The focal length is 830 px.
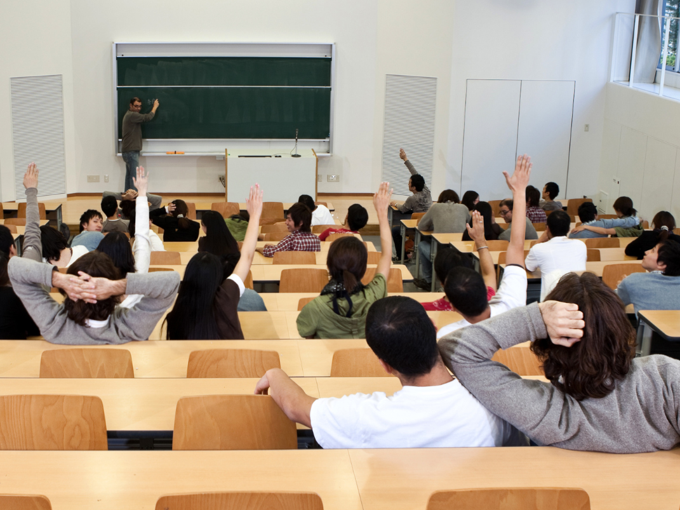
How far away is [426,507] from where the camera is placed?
253 centimetres

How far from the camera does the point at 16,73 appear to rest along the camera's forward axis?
37.0 feet

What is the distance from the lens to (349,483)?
2760mm

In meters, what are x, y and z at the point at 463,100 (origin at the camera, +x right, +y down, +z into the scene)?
(1.77, -2.25, 12.30)

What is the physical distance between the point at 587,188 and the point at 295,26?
500 centimetres

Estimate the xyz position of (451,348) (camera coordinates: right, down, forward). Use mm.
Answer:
(361, 307, 2839)

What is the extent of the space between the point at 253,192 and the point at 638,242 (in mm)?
3703

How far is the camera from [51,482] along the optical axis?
2.67 meters

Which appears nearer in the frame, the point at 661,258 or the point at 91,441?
the point at 91,441

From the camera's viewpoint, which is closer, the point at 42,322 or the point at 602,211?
the point at 42,322

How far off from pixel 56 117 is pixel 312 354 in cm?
888

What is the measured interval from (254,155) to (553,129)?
445 cm

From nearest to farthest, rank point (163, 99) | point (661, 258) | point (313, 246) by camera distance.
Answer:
point (661, 258)
point (313, 246)
point (163, 99)

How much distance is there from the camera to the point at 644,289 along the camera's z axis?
571 cm

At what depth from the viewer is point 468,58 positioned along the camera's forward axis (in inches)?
478

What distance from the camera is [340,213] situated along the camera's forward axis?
1230 cm

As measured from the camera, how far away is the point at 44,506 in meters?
2.38

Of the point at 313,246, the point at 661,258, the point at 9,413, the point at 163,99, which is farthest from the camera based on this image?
the point at 163,99

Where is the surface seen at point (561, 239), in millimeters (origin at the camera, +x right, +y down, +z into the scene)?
(1523, -112, 6029)

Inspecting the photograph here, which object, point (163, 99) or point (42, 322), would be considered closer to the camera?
point (42, 322)

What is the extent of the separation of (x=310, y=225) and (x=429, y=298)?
2963mm

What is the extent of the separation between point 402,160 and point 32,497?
421 inches

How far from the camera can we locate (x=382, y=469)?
9.30ft
